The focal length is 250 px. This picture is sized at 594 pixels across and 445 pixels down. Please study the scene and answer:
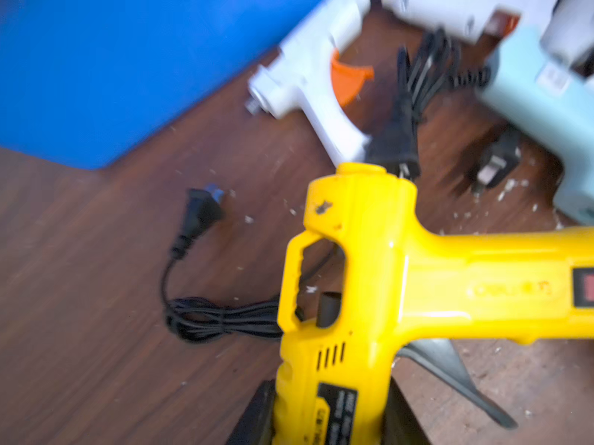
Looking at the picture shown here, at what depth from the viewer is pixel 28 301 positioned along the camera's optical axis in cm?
21.2

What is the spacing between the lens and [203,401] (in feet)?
0.53

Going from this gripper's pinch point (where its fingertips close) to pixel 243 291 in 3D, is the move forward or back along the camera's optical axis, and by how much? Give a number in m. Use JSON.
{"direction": "forward", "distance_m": 0.082}

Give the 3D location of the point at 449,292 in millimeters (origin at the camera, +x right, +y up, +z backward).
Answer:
(45, -19, -69)

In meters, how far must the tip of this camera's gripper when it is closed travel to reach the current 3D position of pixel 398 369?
0.08

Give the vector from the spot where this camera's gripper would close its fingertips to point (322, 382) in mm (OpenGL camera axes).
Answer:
(0, 15, 24)

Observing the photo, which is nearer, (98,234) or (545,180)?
(545,180)

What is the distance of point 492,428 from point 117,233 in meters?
0.28

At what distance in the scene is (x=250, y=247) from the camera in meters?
0.18

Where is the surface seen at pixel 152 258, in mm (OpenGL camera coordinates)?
(-107, -26, -195)

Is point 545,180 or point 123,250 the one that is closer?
point 545,180

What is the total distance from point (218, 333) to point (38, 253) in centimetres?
17.3

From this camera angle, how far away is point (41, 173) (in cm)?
23.6

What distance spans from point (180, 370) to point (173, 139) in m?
0.16

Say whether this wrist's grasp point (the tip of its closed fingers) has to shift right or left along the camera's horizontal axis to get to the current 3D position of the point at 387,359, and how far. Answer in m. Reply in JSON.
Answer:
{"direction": "right", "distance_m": 0.018}

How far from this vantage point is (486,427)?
125 millimetres

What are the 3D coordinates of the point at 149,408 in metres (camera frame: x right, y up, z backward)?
(-0.100, -0.119, -0.171)

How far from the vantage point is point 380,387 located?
65 mm

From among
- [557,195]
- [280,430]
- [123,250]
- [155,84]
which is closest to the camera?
[280,430]

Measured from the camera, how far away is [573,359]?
123 millimetres

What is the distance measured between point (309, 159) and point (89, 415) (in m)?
0.23

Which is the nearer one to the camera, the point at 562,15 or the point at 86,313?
the point at 562,15

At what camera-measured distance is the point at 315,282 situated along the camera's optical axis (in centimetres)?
16.2

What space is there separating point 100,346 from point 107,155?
134mm

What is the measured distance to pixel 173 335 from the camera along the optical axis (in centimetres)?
17.8

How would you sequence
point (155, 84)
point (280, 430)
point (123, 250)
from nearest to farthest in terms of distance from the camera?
point (280, 430)
point (155, 84)
point (123, 250)

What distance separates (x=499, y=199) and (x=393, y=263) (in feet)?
0.42
